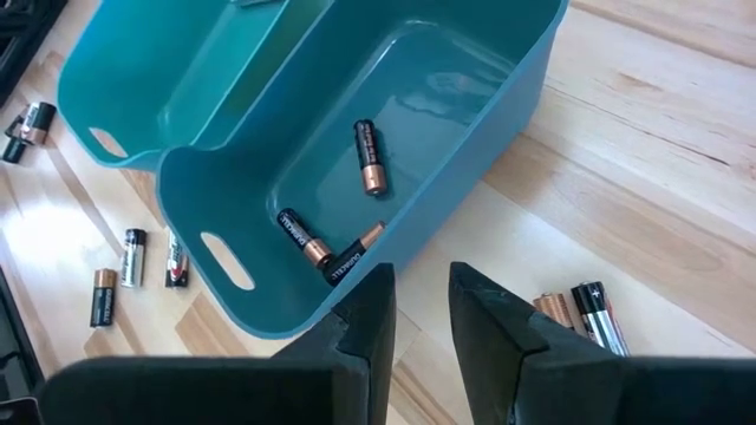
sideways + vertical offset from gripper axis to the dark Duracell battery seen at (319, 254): Move 4.8 cm left and 4.9 cm down.
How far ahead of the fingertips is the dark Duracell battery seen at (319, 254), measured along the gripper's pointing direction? Estimated 11.7 cm.
